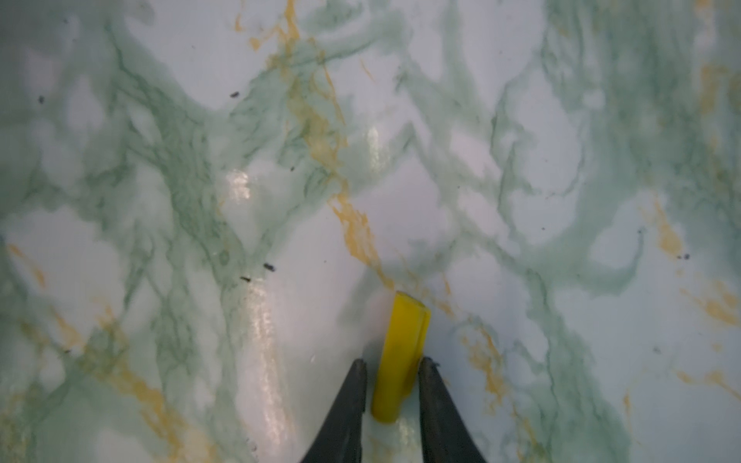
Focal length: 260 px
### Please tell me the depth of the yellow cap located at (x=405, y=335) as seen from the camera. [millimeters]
91 mm

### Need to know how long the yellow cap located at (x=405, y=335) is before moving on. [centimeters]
4.4 cm

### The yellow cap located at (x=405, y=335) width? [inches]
0.5 in

